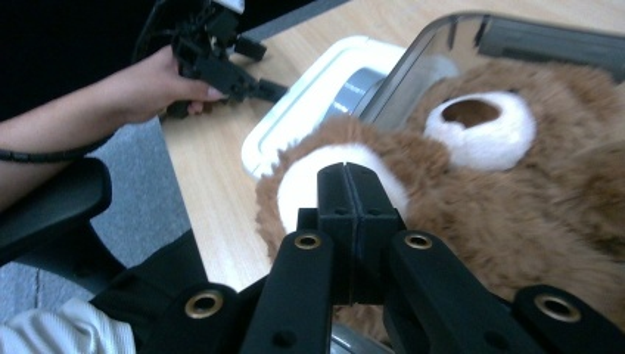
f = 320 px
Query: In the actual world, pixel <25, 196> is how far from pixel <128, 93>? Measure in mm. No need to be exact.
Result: 173 millimetres
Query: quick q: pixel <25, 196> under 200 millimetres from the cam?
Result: No
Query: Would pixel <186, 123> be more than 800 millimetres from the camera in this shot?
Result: No
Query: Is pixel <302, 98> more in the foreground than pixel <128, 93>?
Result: No
